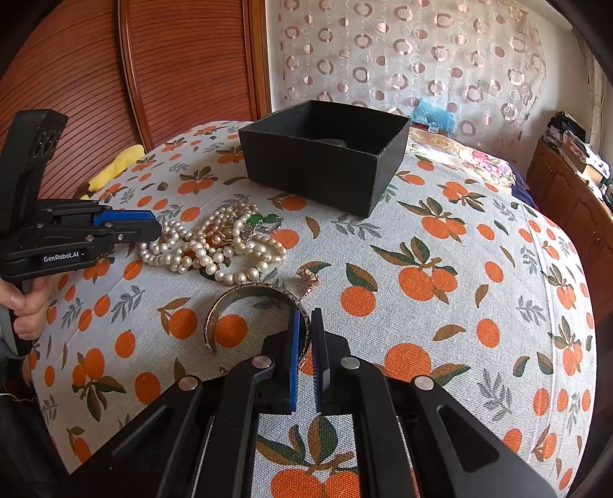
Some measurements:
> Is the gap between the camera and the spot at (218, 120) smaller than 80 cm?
no
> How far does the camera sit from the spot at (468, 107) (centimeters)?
123.9 cm
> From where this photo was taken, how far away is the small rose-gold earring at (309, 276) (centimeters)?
14.2 cm
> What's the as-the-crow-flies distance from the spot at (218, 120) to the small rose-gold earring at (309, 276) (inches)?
46.8 in
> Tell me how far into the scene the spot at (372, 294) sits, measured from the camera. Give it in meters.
0.140 m
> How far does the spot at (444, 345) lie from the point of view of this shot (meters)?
0.115 m
